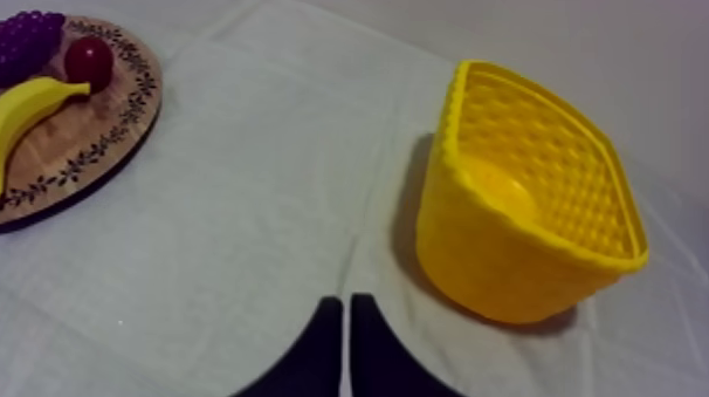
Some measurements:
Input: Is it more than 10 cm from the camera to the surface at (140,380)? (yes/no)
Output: Yes
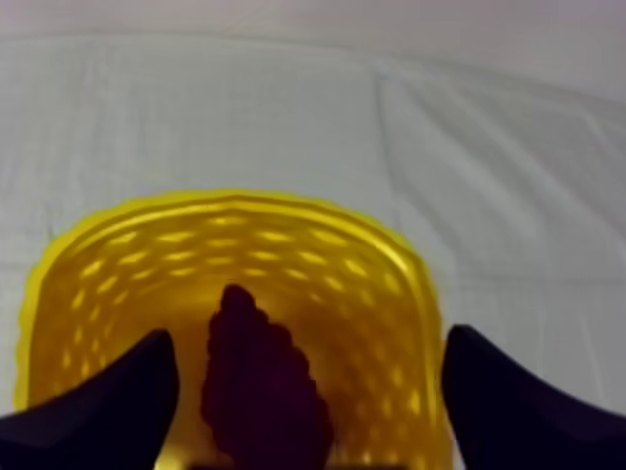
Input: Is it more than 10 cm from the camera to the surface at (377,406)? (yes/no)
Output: Yes
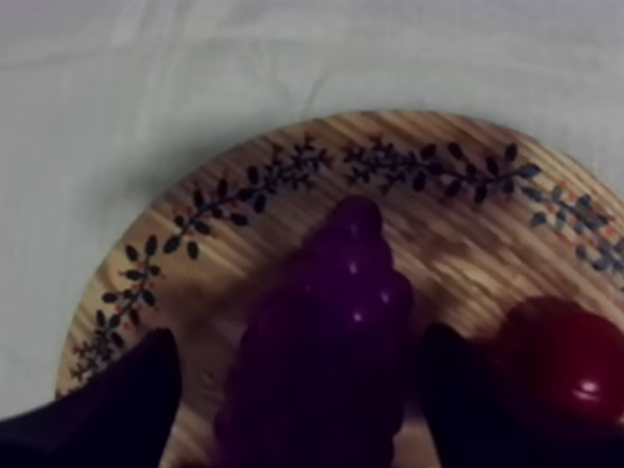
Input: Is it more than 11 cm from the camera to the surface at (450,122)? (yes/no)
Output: Yes
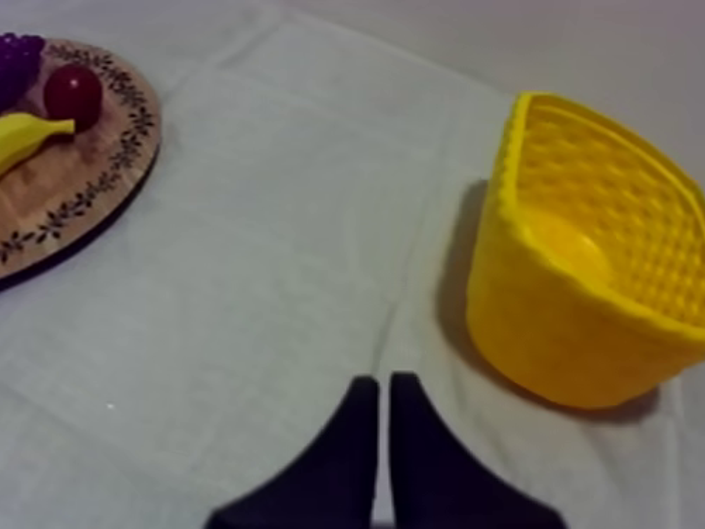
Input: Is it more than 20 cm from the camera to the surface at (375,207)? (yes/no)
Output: Yes
